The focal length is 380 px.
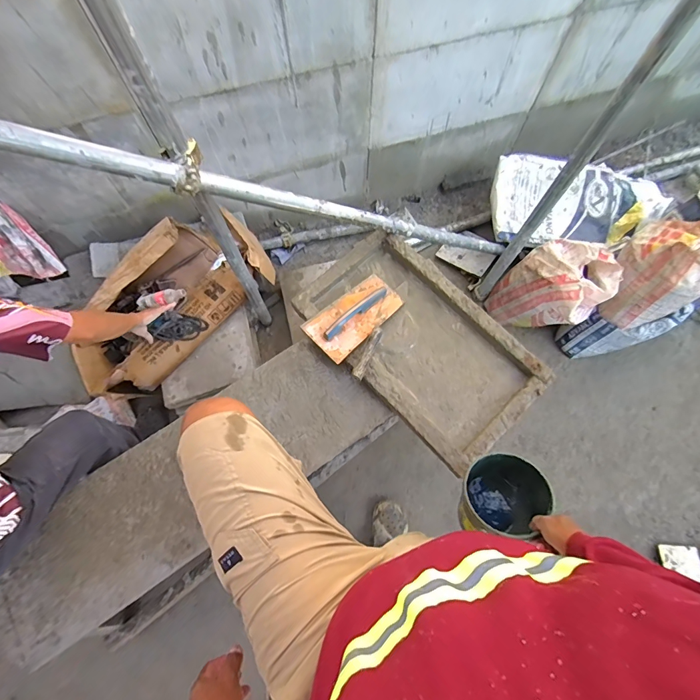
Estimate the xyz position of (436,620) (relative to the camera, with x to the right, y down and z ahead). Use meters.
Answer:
(0.065, 0.203, 0.281)

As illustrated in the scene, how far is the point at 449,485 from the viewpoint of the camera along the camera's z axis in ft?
4.580

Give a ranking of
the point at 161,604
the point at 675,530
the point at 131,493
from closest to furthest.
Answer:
the point at 131,493 → the point at 161,604 → the point at 675,530

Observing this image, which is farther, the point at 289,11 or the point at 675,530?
the point at 675,530

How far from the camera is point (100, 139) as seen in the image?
1.161 metres

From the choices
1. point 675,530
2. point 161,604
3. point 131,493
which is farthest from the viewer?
point 675,530

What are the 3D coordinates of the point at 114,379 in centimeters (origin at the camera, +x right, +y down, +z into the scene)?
(-80.2, 9.9, 127.9)

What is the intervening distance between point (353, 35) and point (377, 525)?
160.3 cm

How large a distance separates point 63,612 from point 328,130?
166.9 cm

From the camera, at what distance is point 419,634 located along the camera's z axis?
0.274m

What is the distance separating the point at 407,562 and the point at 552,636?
0.562ft

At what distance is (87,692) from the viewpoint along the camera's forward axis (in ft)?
3.954

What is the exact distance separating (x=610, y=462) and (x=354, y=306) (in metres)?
1.200

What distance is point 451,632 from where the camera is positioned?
267 millimetres

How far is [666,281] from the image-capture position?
3.894 feet

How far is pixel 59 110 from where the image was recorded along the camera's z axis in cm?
105.5

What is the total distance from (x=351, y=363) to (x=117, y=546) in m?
0.790

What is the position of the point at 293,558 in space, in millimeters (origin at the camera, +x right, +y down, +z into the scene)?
(-72, 266, 478)

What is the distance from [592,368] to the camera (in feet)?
5.179

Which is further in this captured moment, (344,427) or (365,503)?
(365,503)

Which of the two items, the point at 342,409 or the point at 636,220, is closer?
the point at 342,409

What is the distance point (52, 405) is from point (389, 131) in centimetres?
168.8

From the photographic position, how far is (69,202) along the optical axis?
52.02 inches
